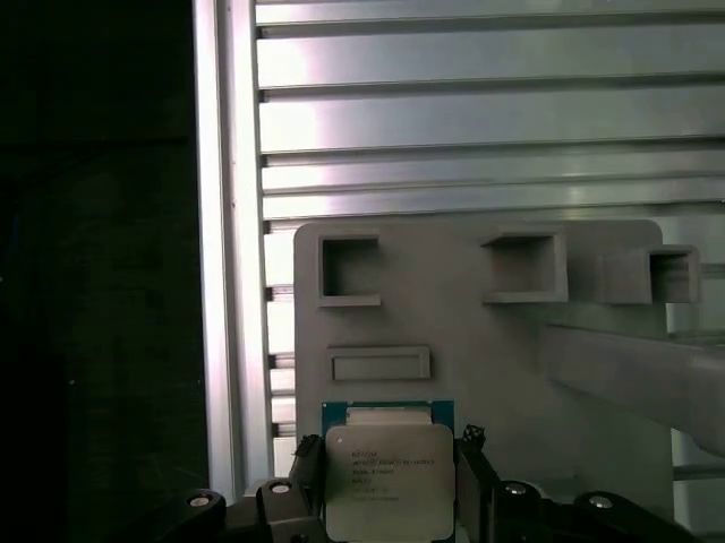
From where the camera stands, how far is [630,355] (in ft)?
0.576

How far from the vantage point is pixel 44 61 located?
1110 millimetres

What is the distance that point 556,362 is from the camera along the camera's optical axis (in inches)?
9.60

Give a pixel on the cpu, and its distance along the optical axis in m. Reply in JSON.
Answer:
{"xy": [389, 481], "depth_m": 0.146}

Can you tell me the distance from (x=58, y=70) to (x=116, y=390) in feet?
2.658

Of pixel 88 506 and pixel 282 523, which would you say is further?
pixel 88 506

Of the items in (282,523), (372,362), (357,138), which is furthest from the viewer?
(357,138)

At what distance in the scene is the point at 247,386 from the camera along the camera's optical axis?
0.264 m

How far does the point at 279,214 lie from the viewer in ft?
0.883

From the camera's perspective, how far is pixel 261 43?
27.2 centimetres

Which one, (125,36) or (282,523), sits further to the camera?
(125,36)

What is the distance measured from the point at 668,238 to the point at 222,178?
0.897 feet

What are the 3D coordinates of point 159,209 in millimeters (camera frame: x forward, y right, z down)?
(1099, -496, -167)

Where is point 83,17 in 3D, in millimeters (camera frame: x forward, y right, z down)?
(1113, -697, -653)

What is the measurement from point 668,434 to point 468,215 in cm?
17.6

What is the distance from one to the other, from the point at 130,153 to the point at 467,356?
3.648ft

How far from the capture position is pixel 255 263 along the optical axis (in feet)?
0.875

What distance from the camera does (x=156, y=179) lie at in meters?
1.101
